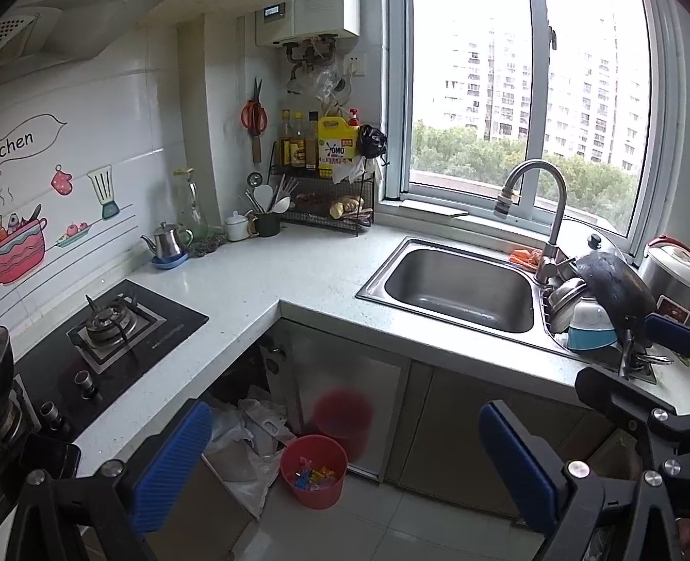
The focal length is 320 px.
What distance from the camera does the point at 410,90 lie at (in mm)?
914

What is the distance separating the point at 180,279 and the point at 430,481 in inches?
38.85

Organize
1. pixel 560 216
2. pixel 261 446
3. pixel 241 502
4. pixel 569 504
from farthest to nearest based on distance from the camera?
pixel 261 446 > pixel 241 502 > pixel 560 216 > pixel 569 504

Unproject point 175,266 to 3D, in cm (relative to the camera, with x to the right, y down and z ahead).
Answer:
(-51.3, -5.2, 85.2)

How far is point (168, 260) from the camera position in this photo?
2.764 feet

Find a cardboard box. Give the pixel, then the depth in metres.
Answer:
[214,525], 0.639 metres

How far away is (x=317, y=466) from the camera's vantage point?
98.1 cm

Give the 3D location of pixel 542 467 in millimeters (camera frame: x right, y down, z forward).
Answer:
(54, 49, 61)

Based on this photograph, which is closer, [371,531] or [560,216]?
[560,216]

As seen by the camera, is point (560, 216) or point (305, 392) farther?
point (305, 392)

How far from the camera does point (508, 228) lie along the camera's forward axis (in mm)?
927

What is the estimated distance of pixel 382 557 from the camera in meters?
0.740

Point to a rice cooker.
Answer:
[673, 277]

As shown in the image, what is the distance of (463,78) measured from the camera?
84.4 centimetres

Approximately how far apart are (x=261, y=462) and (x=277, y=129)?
1.202m

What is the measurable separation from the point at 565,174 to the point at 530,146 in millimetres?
161

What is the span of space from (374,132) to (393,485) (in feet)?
4.078

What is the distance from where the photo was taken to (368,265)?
84.5cm

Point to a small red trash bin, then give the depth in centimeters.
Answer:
(313, 469), 97.0 centimeters

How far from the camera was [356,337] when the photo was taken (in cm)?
64.4
